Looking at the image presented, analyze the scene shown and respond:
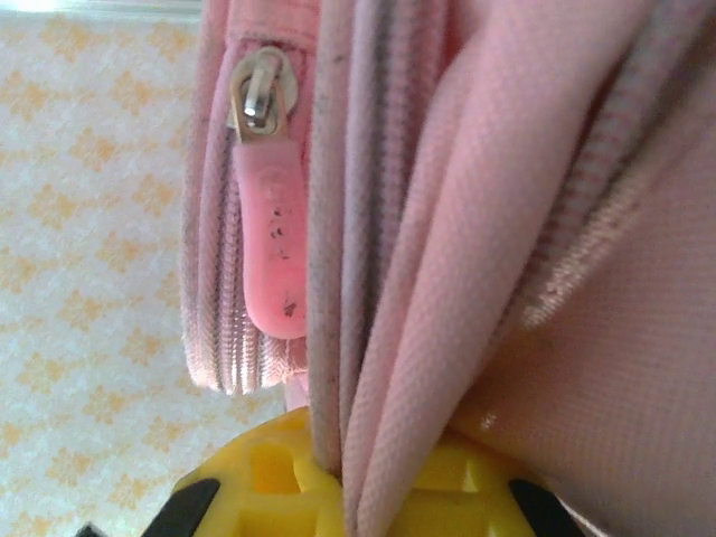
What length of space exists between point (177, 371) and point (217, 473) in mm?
670

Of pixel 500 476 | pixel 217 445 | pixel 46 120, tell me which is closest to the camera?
pixel 500 476

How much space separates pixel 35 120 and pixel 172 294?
28.5cm

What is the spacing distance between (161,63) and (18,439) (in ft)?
1.81

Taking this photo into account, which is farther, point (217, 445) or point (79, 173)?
point (217, 445)

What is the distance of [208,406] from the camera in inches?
27.26

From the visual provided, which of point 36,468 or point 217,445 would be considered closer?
point 36,468

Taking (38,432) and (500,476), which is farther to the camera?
(38,432)

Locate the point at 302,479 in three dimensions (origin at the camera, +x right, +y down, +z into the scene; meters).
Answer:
(-0.009, 0.034, 0.068)

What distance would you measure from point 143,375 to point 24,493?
20.8 cm

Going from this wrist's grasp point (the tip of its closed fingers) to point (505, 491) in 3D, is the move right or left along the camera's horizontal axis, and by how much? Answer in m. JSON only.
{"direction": "right", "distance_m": 0.019}

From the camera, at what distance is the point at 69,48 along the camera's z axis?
1.858ft

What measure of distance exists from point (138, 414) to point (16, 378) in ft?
0.53

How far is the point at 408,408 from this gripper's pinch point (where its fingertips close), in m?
0.04

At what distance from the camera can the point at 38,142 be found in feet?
1.84

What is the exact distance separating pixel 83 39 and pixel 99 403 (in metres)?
0.50

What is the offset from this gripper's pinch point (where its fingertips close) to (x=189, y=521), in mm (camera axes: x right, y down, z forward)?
(-22, -3, -40)

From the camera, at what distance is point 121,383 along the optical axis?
631mm

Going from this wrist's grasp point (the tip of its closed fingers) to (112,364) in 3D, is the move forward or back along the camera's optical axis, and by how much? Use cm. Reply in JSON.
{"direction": "forward", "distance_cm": 53.0}

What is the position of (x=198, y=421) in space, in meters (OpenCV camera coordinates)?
(-0.259, 0.247, 0.687)

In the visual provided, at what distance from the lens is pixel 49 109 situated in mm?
564

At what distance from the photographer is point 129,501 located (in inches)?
25.65

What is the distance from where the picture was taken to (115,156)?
60.3 centimetres

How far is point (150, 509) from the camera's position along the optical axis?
666mm

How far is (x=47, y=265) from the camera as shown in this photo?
57.8cm

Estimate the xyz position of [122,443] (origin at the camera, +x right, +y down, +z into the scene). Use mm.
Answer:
(-354, 264, 640)

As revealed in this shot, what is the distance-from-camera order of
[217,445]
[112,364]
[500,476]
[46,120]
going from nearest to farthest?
1. [500,476]
2. [46,120]
3. [112,364]
4. [217,445]
